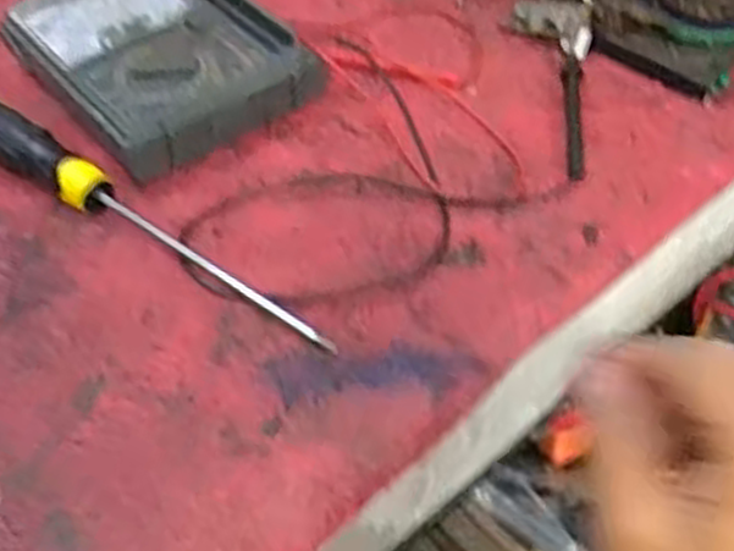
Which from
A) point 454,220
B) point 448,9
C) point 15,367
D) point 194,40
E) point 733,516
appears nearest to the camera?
point 733,516

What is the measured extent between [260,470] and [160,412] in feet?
0.16

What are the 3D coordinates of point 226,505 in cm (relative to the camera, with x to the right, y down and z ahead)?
(-5.3, 8.7, 36.4)

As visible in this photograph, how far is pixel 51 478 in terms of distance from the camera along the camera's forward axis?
0.37 m

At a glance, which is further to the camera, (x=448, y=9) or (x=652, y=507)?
(x=448, y=9)

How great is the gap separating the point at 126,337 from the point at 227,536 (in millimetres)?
107

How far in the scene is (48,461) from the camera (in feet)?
1.24

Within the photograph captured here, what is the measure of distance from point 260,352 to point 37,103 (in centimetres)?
21.8

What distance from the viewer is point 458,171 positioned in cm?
48.8

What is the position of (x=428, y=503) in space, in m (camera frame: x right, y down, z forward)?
(0.028, 0.106, 0.446)

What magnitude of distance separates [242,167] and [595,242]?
183 millimetres

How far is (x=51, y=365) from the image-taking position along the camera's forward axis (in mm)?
407

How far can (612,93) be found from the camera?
1.750ft

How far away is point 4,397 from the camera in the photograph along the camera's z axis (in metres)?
0.40

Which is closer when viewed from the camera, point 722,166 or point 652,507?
point 652,507

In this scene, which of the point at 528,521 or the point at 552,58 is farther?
the point at 552,58

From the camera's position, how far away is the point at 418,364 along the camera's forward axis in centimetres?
40.6

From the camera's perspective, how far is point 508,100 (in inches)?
20.84

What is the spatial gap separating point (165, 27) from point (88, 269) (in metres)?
0.16

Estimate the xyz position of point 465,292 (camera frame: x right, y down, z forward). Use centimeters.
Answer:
(4.5, 0.8, 43.0)

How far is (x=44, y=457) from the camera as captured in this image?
0.38 metres

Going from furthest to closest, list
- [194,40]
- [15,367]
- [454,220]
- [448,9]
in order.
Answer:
[448,9] > [194,40] > [454,220] > [15,367]

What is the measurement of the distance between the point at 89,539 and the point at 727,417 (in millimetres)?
226
